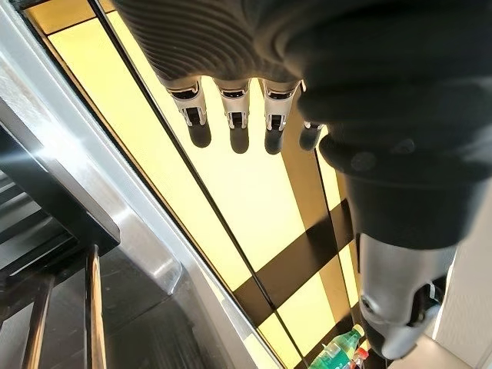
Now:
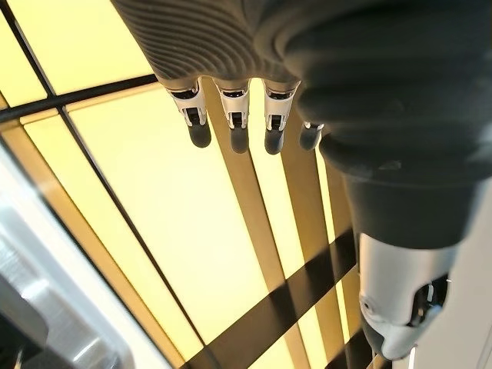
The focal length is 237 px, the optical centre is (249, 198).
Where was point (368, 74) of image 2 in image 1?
on the gripper
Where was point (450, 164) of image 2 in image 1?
on the gripper
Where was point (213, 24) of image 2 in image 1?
on the gripper
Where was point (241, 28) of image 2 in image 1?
on the gripper
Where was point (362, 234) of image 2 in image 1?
on the gripper
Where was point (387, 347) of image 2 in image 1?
on the gripper
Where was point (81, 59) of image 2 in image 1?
out of view
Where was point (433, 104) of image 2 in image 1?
on the gripper
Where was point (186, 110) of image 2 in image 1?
on the gripper
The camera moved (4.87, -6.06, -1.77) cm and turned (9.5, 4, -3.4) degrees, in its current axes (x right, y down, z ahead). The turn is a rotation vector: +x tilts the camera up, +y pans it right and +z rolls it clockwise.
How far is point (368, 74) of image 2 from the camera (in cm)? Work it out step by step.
Match in image 1: it moves with the camera, so can't triangulate
Estimated depth ≈ 4.4 cm
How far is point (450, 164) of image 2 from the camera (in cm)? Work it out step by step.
Match in image 1: it moves with the camera, so can't triangulate
Estimated depth ≈ 4.4 cm
